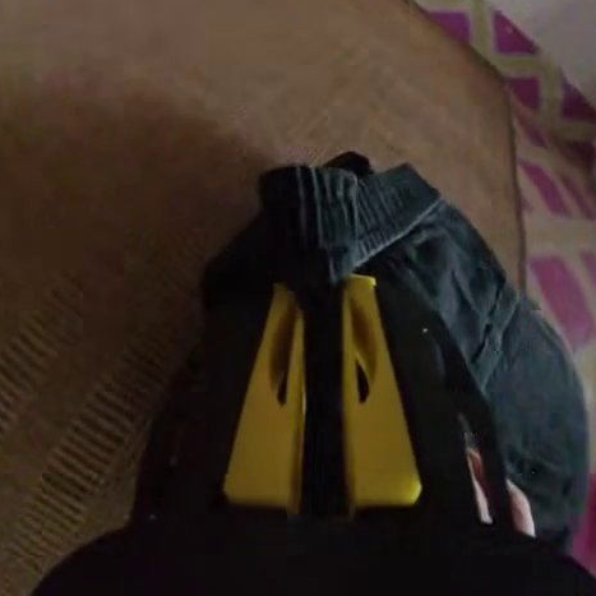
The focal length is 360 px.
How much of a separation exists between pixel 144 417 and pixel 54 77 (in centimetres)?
42.1

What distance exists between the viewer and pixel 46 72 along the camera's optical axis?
1.139 ft

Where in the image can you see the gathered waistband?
(341, 194)

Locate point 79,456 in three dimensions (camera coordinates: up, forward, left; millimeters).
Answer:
(-110, 216, 153)

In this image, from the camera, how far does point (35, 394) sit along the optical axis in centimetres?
21.9

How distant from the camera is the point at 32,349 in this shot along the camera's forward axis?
22.2 cm

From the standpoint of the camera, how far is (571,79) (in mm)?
1185

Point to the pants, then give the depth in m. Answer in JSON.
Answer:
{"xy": [483, 320], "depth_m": 0.393}

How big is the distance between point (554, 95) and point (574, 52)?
235mm

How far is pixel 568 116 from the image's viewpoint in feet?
4.275

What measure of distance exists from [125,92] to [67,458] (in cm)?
40.3

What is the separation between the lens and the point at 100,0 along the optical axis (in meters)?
0.438

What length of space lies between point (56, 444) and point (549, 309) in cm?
73.9

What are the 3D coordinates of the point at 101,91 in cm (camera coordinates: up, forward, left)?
(24.7, 36.7, 24.7)

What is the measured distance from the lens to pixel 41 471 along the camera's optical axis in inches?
7.94

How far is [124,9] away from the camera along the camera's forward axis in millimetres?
453
